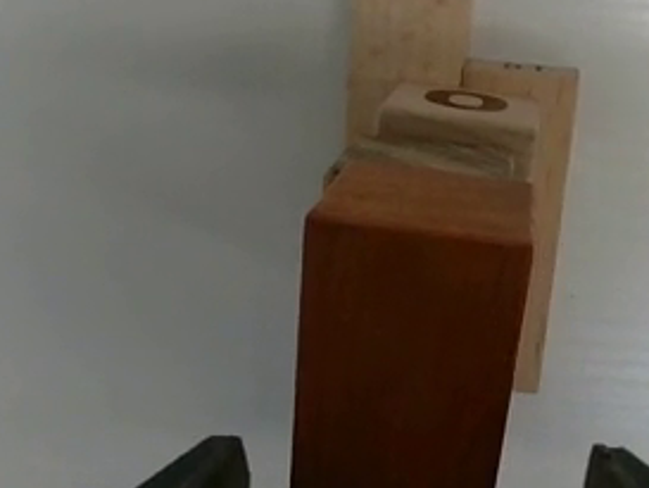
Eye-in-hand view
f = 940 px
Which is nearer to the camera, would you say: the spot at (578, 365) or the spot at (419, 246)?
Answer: The spot at (419, 246).
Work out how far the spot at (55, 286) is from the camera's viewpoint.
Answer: About 25.4 cm.
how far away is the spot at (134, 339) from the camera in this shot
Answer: About 25.3 cm.
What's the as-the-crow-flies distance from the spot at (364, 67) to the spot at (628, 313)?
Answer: About 8.5 cm.
